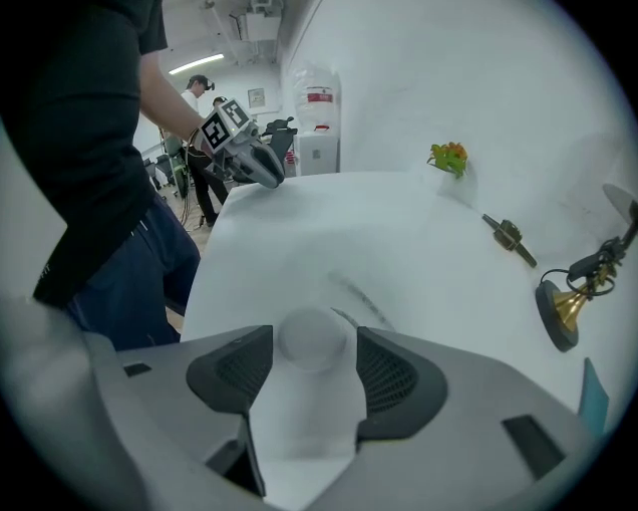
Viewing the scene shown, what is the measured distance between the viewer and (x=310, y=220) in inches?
9.74

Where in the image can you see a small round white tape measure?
(313, 338)

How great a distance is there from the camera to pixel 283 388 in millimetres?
96

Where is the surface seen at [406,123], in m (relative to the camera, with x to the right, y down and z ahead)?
(0.324, -0.484, 0.410)

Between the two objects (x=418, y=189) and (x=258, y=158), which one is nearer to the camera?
(x=258, y=158)

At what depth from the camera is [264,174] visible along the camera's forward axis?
282 mm

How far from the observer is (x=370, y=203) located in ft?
0.951

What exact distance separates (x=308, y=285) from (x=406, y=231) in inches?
7.12

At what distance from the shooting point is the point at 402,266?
0.176 metres

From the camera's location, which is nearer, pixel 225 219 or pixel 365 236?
pixel 365 236

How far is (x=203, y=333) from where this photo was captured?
4.70 inches

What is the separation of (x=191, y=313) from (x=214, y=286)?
0.132 feet

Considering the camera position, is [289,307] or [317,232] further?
[317,232]

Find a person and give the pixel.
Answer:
(199, 93)

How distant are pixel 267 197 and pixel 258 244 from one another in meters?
0.156

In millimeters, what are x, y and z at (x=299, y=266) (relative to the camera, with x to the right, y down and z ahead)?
(-23, 13, 179)

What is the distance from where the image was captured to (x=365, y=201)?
0.296m

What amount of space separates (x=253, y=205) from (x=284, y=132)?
2.051 metres

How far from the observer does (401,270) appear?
17.2 cm
